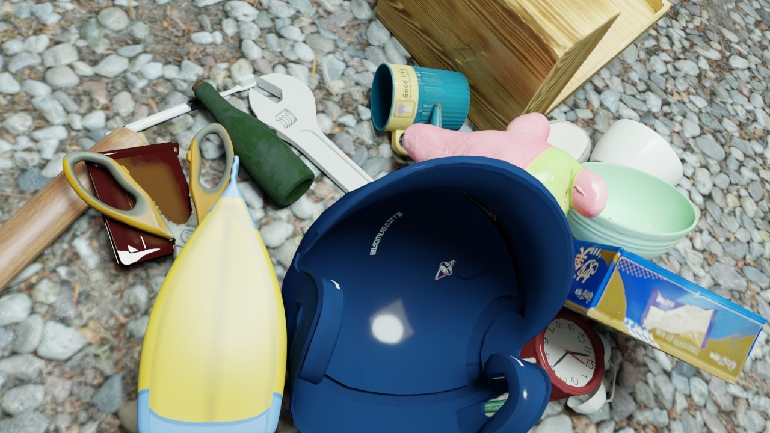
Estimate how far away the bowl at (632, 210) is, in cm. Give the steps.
Opposite edges: (571, 209), (681, 241)
Real size across the view ≈ 13.5 cm
Size in the image = √((681 − 571)² + (241 − 209)²) = 115 px
Focal length ≈ 550 px
Depth = focal length × real size / size in the image = 550 × 13.5 / 115 = 64.6 cm
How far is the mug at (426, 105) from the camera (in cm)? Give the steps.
Opposite edges: (369, 105), (469, 105)
Real size across the view ≈ 12.8 cm
Size in the image = 469 − 369 = 100 px
Depth = focal length × real size / size in the image = 550 × 12.8 / 100 = 70.4 cm
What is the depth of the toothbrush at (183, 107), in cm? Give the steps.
Opposite edges: (129, 129), (255, 79)
Real size across the view ≈ 15.7 cm
Size in the image = √((255 − 129)² + (129 − 79)²) = 136 px
Depth = focal length × real size / size in the image = 550 × 15.7 / 136 = 63.5 cm
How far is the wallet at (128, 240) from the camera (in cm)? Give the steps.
Opposite edges: (128, 148), (155, 259)
Real size across the view ≈ 11.4 cm
Size in the image = √((155 − 128)² + (259 − 148)²) = 114 px
Depth = focal length × real size / size in the image = 550 × 11.4 / 114 = 55.0 cm
